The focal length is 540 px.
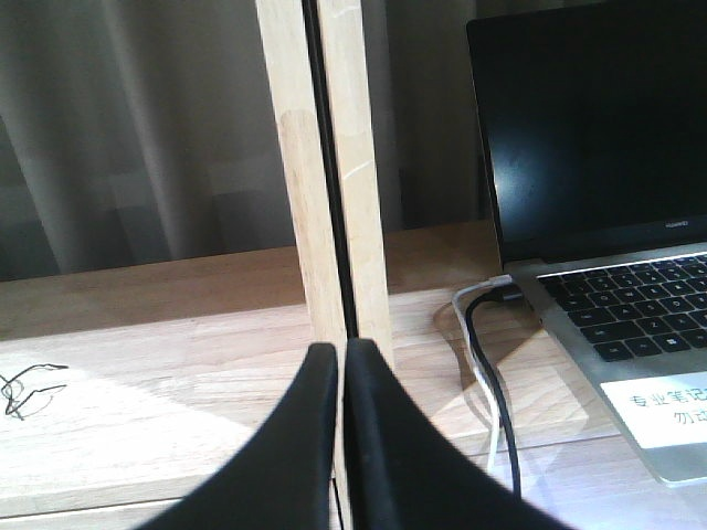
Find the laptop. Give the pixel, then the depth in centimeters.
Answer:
(618, 222), 47.3 centimeters

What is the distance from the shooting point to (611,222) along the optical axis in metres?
0.473

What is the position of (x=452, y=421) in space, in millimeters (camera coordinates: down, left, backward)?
(109, -68, -336)

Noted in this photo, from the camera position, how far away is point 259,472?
0.229 feet

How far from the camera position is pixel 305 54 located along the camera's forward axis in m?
0.227

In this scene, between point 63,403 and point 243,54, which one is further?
point 243,54

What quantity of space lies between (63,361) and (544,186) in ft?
1.386

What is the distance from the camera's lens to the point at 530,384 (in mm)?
357

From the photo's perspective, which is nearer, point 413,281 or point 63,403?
point 63,403

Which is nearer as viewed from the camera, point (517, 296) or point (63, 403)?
point (63, 403)

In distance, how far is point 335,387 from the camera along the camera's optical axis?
0.096 m

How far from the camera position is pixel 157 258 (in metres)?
0.670

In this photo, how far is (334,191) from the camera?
0.261m

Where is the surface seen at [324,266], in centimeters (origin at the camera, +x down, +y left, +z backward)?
(1.1, 0.8, -26.6)

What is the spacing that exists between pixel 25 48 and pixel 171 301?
1.027ft

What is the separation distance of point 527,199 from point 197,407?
314 millimetres

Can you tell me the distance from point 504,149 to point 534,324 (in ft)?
0.501

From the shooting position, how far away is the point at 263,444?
7.7 centimetres
